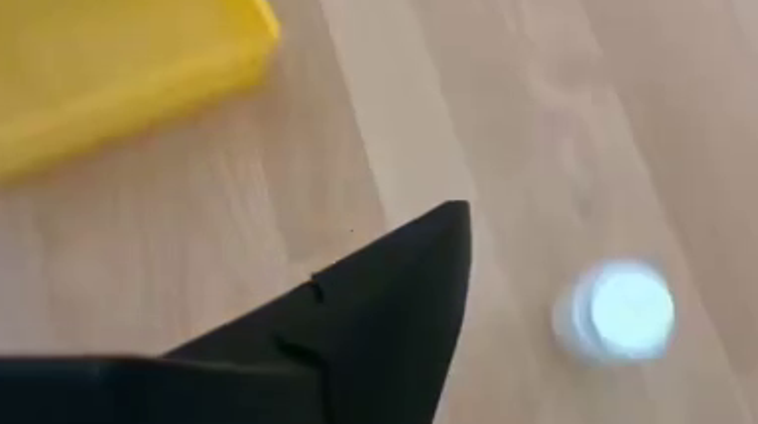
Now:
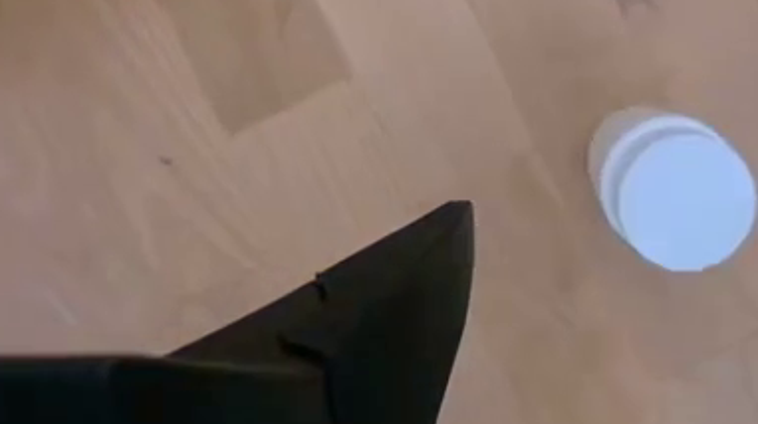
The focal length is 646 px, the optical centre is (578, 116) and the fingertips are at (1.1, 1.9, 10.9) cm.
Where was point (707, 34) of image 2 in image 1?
[635, 235]
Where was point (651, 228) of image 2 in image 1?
[614, 322]
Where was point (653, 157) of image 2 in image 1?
[612, 284]
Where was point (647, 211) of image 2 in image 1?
[615, 308]
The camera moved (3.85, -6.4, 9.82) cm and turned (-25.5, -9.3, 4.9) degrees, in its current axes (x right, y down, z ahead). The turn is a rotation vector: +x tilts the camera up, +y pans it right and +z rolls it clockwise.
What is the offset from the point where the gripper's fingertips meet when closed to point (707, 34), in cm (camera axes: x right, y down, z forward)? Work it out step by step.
Match in image 1: (635, 235)
Lens distortion: small
With the camera's turn undone = (635, 235) rotated by (25.5, 9.3, -4.9) degrees = (745, -69)
Disparity in y = -69 - 34 = -103 px
Pixels from centre = -69 - 116 = -185 px
Depth = (focal length × move down - pixels from centre × move ahead) / disparity = (646 × (-6.4) - (-185) × 9.82) / (-103) = (-4134.4 - (-1816.7)) / (-103) = -2317.7 / (-103) = 22.5 cm
Right of the camera = (x - centre x) × depth / focal length = (707 - 578) × 22.5 / 646 = 4.5 cm
Down from the camera = (y - centre y) × depth / focal length = (34 - 116) × 22.5 / 646 = -2.9 cm
Offset = (right, down, depth) - fingertips = (4.5, -2.9, 22.5) - (1.1, 1.9, 10.9) = (3.4, -4.8, 11.6) cm
Is that point where the fingertips would close? no
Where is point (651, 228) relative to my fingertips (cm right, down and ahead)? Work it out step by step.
Match in image 1: (614, 322)
Lens distortion: small
With the camera's turn undone = (614, 322) rotated by (25.5, 9.3, -4.9) degrees = (724, 20)
Disparity in y = 20 - 228 = -208 px
Pixels from centre = 20 - 116 = -96 px
Depth = (focal length × move down - pixels from centre × move ahead) / disparity = (646 × (-6.4) - (-96) × 9.82) / (-208) = (-4134.4 - (-942.72)) / (-208) = -3191.68 / (-208) = 15.3 cm
Right of the camera = (x - centre x) × depth / focal length = (651 - 578) × 15.3 / 646 = 1.7 cm
Down from the camera = (y - centre y) × depth / focal length = (228 - 116) × 15.3 / 646 = 2.7 cm
Offset = (right, down, depth) - fingertips = (1.7, 2.7, 15.3) - (1.1, 1.9, 10.9) = (0.6, 0.8, 4.4) cm
Is that point where the fingertips would close? no
